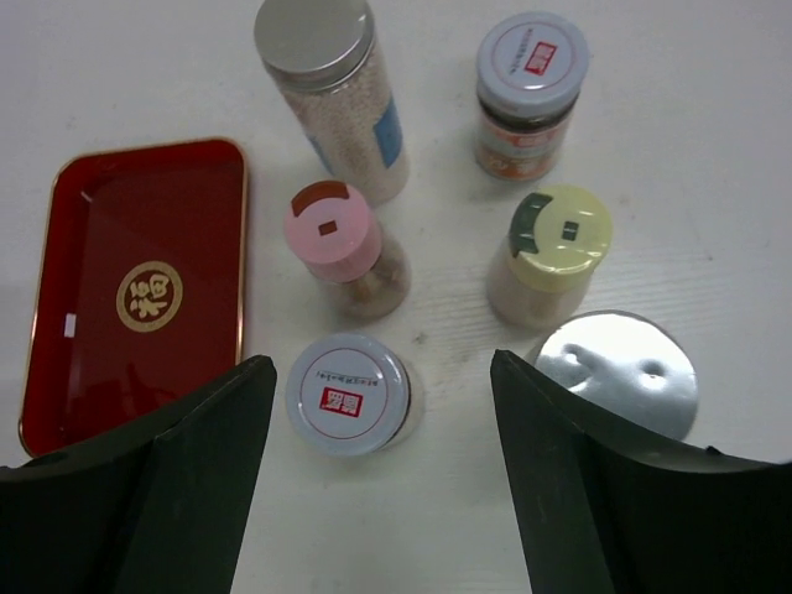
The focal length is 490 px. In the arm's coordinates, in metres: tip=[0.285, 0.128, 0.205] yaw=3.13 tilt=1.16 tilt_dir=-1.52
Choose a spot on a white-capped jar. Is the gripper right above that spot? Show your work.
White-capped jar: pixel (532, 64)
Going straight down, the gripper lands at: (437, 405)
Gap right in the image ≈ 0.069 m
Gap up in the image ≈ 0.177 m
Image right, in the arm's axes = (cos(yaw), sin(yaw)) = (cos(3.13), sin(3.13)) = (-1.000, 0.012)
Image up, in the arm's axes = (-sin(yaw), cos(yaw)) = (-0.012, -1.000)
Move = gap right * image right + gap up * image up = 0.069 * (-1.000, 0.012) + 0.177 * (-0.012, -1.000) = (-0.071, -0.176) m
Goal = tip + move = (0.285, 0.128) + (-0.071, -0.176) = (0.214, -0.048) m
Distance to move = sqrt((-0.071)^2 + (-0.176)^2) = 0.190 m
Lined up (within 0.02 m)? 0.190 >= 0.02, so no
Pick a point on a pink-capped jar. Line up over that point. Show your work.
Pink-capped jar: pixel (337, 235)
Going straight down, the gripper lands at: (437, 405)
Gap right in the image ≈ -0.038 m
Gap up in the image ≈ 0.079 m
Image right, in the arm's axes = (cos(yaw), sin(yaw)) = (cos(3.13), sin(3.13)) = (-1.000, 0.012)
Image up, in the arm's axes = (-sin(yaw), cos(yaw)) = (-0.012, -1.000)
Move = gap right * image right + gap up * image up = -0.038 * (-1.000, 0.012) + 0.079 * (-0.012, -1.000) = (0.037, -0.079) m
Goal = tip + move = (0.285, 0.128) + (0.037, -0.079) = (0.322, 0.049) m
Distance to move = sqrt(0.037^2 + (-0.079)^2) = 0.087 m
Lined up to begin with (within 0.02 m)? 0.087 >= 0.02, so no
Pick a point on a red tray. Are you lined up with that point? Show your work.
Red tray: pixel (139, 318)
Going straight down, the gripper lands at: (437, 405)
Gap right in the image ≈ -0.225 m
Gap up in the image ≈ 0.070 m
Image right, in the arm's axes = (cos(yaw), sin(yaw)) = (cos(3.13), sin(3.13)) = (-1.000, 0.012)
Image up, in the arm's axes = (-sin(yaw), cos(yaw)) = (-0.012, -1.000)
Move = gap right * image right + gap up * image up = -0.225 * (-1.000, 0.012) + 0.070 * (-0.012, -1.000) = (0.224, -0.073) m
Goal = tip + move = (0.285, 0.128) + (0.224, -0.073) = (0.509, 0.055) m
Distance to move = sqrt(0.224^2 + (-0.073)^2) = 0.236 m
Lined up (within 0.02 m)? 0.236 >= 0.02, so no
